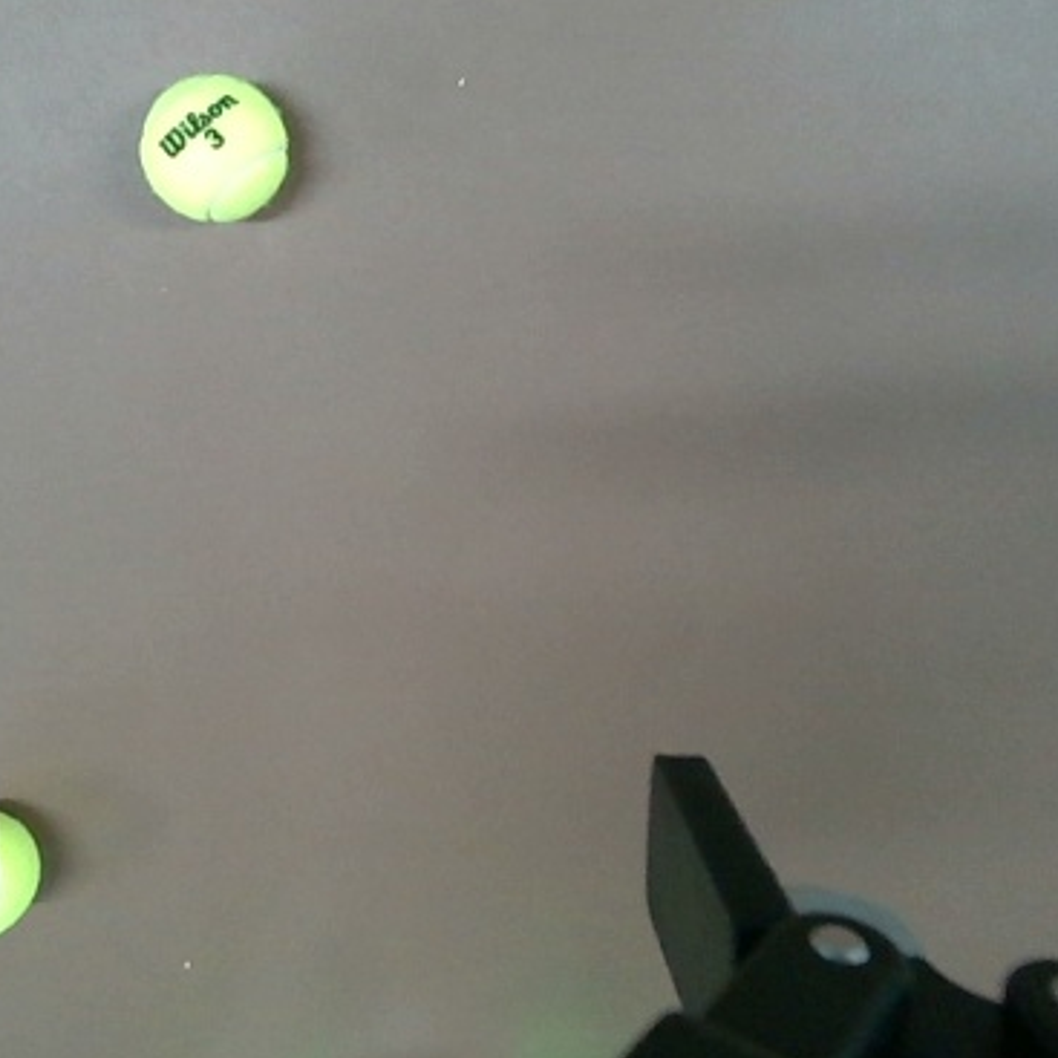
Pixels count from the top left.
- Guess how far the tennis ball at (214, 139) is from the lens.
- About 49.8 centimeters.
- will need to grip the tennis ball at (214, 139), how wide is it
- Roughly 6.7 centimeters.
